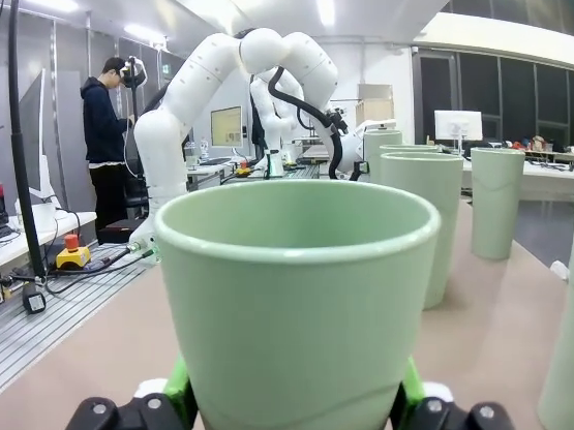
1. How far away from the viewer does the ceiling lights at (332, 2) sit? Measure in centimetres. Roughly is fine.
363 cm.
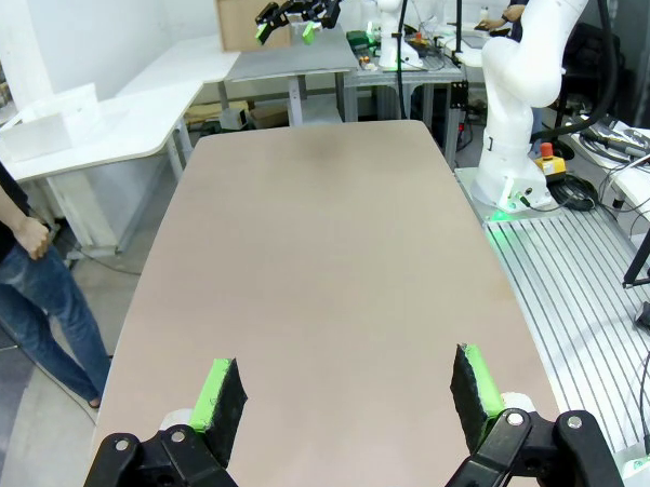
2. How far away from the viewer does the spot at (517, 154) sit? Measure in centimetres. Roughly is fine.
85 cm.
